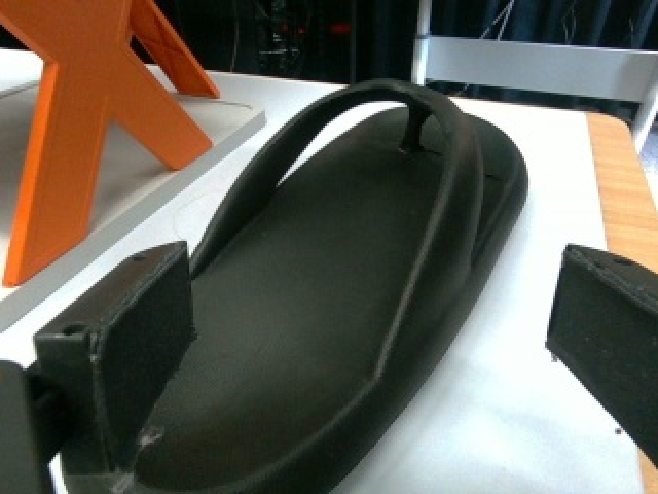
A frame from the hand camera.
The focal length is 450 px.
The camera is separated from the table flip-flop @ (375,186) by 231 millimeters.
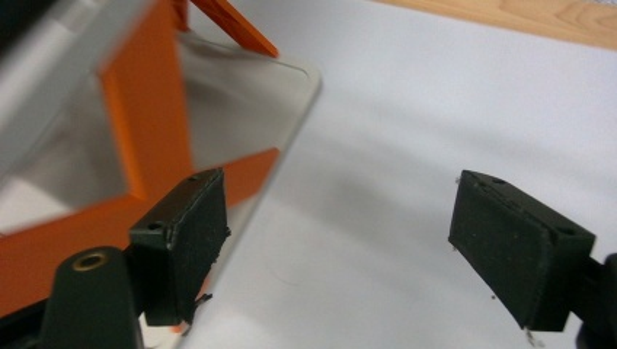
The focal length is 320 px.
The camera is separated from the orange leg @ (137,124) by 122 millimeters.
